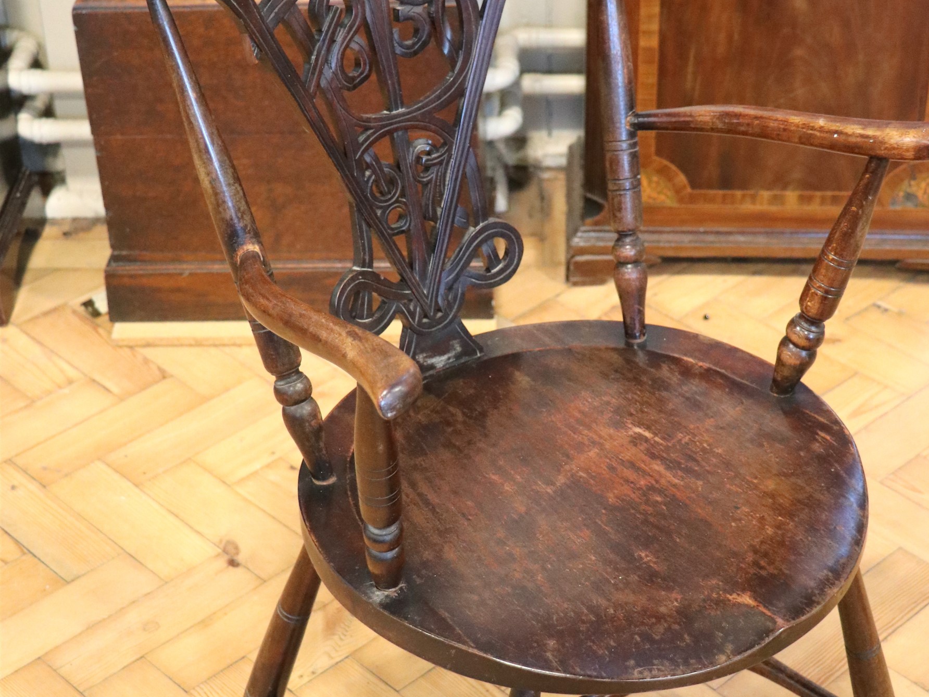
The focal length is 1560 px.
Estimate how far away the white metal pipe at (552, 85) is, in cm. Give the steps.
Opposite edges: (520, 83), (585, 83)
Actual span ≈ 12.5 cm
Span in pixels = 585 - 520 = 65 px
Depth = focal length * actual span / span in pixels = 1560 * 12.5 / 65 = 300.0 cm
